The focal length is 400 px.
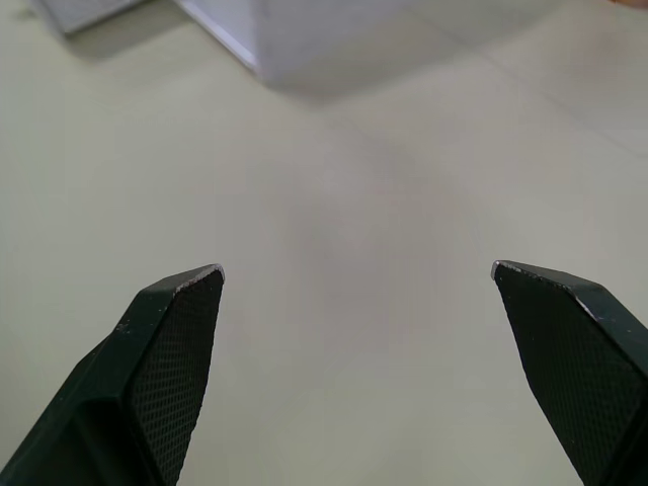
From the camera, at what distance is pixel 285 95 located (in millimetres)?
272

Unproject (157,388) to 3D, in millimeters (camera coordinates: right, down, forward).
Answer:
(-27, 24, 63)

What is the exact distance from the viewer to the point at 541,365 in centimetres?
8.1

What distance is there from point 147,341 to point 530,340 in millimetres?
77

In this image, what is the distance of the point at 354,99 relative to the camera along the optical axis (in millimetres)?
271

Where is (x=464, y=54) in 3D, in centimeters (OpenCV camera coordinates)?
(10.6, -14.0, 29.7)

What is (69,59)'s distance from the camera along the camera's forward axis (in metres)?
0.282

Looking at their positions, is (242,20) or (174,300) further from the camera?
(242,20)

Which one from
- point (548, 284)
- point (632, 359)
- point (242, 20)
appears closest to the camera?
point (632, 359)

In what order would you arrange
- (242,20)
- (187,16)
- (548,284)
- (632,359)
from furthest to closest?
(187,16) → (242,20) → (548,284) → (632,359)

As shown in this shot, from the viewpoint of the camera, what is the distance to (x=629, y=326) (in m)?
0.064

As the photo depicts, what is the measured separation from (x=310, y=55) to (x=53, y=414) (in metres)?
0.278

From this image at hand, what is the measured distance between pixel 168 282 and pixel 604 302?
8.3 centimetres

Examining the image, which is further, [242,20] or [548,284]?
[242,20]

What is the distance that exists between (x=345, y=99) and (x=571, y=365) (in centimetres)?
23.5

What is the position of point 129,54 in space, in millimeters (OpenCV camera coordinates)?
(-142, -136, 286)

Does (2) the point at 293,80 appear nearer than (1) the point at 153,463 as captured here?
No

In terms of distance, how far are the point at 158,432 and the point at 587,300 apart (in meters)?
0.077

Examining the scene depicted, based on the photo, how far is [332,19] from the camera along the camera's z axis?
0.273 meters

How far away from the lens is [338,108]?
26.7 centimetres

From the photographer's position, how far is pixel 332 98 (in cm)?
27.1

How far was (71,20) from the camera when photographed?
27.6 centimetres

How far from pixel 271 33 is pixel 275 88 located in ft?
0.122
